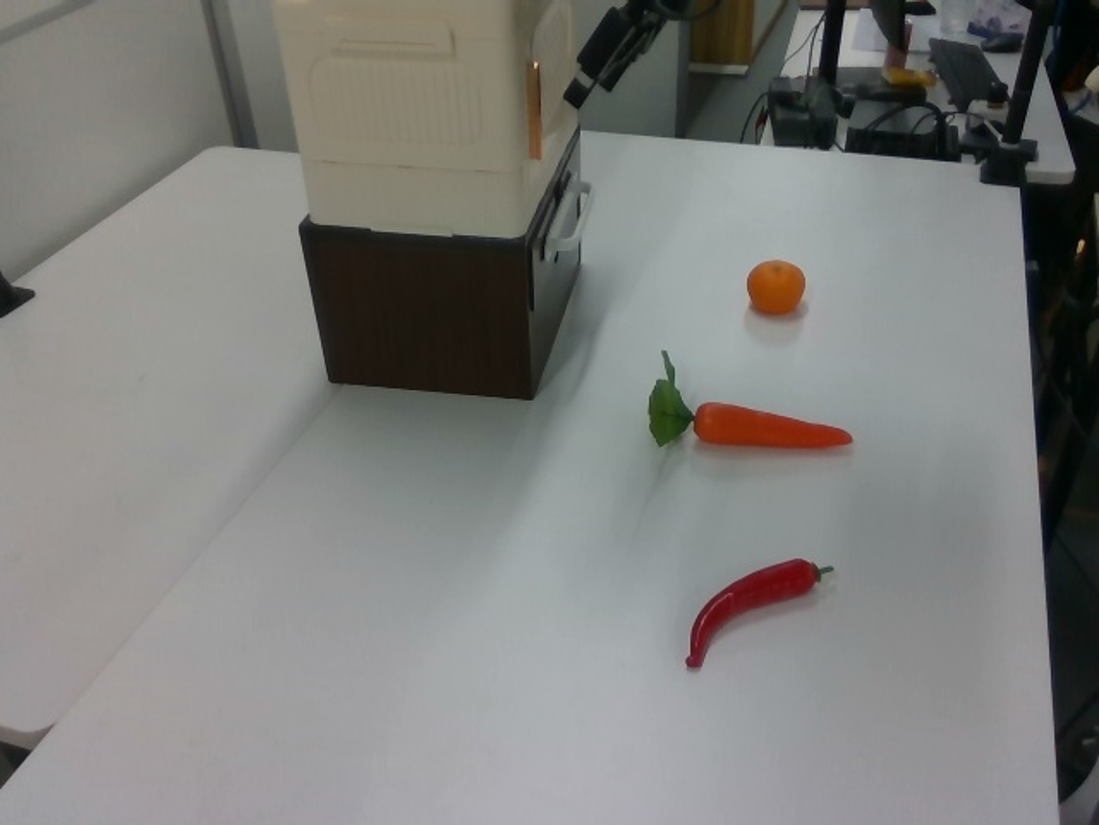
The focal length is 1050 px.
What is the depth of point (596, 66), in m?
1.003
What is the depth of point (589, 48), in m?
0.996
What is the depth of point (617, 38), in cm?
98.4
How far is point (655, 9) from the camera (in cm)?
99.4
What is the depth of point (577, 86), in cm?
103.5
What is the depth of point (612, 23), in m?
0.981
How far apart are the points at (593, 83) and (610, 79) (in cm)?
9.4
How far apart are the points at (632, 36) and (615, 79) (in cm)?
9.8
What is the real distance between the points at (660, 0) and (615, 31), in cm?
5.3
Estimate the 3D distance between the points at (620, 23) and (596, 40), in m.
0.028
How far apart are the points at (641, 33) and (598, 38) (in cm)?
5.6
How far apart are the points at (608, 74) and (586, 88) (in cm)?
9.8
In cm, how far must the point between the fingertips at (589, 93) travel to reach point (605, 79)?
4.3
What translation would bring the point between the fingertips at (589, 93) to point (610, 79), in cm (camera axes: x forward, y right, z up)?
2.9, 2.3, 2.3
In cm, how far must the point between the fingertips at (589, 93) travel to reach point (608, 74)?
4.5
